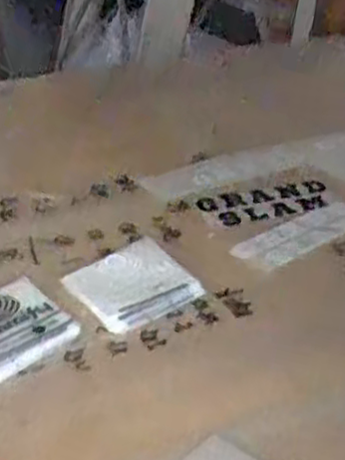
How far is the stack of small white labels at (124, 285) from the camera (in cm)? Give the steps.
Edge pixels: (61, 279), (205, 291)
Real size ≈ 7.7 cm
Size in the image = sqrt((205 - 61)^2 + (291 - 279)^2) = 144 px
Focal length ≈ 750 px
Distance from the camera = focal length * real size / size in the image = 750 * 7.7 / 144 = 40.1 cm
